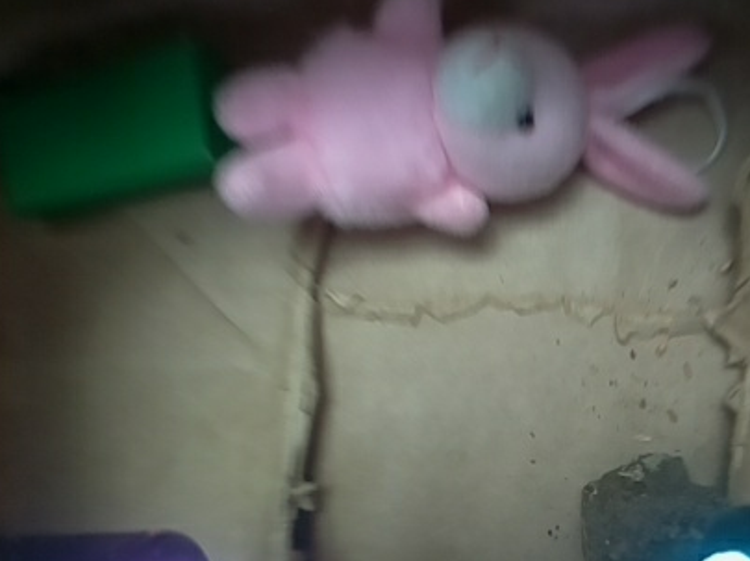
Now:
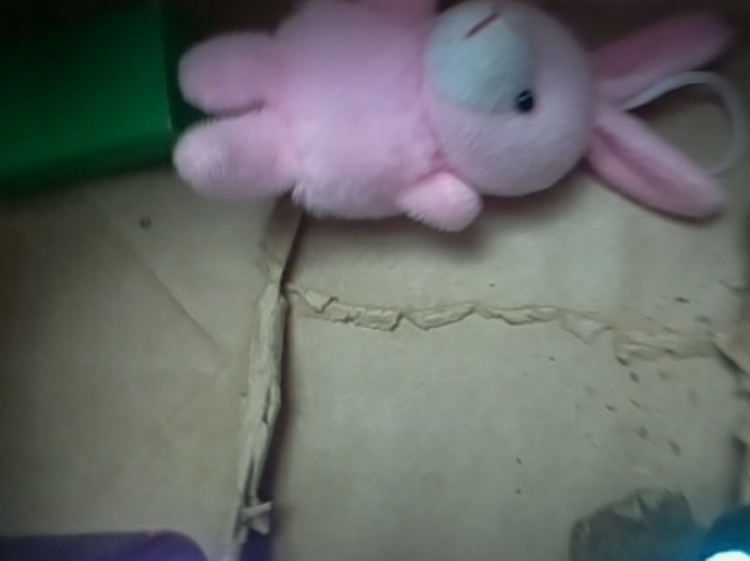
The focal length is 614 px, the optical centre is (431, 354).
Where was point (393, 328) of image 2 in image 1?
[415, 323]
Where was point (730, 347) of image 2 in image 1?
[718, 324]
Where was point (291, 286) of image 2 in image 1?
[321, 289]
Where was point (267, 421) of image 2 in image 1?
[306, 411]
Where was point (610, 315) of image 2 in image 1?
[609, 301]
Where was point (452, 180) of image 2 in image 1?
[463, 191]
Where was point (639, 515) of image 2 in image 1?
[641, 476]
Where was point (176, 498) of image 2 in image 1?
[228, 484]
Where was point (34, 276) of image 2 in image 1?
[84, 291]
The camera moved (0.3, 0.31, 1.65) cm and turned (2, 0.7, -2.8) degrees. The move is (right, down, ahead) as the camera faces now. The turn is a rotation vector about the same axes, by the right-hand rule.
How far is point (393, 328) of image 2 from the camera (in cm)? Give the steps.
Same point in image 1: (415, 323)
Lens distortion: small
With the camera's turn undone = (415, 323) rotated by (-2, -0.7, 2.8) degrees = (409, 344)
Disparity in x = 409 - 393 = 16 px
Pixels from centre = 409 - 431 = -22 px
Depth = (focal length · move right - pixels from centre · move ahead) / disparity = (614 · 0.3 - (-22) · 1.65) / 16 = (184.2 - (-36.3)) / 16 = 220.5 / 16 = 13.8 cm
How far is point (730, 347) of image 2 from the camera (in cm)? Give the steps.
Same point in image 1: (718, 324)
Lens distortion: small
With the camera's turn undone = (718, 324) rotated by (-2, -0.7, 2.8) degrees = (709, 359)
Disparity in x = 709 - 730 = -21 px
Pixels from centre = 709 - 431 = 278 px
Depth = (focal length · move right - pixels from centre · move ahead) / disparity = (614 · 0.3 - 278 · 1.65) / (-21) = (184.2 - 458.7) / (-21) = -274.5 / (-21) = 13.1 cm
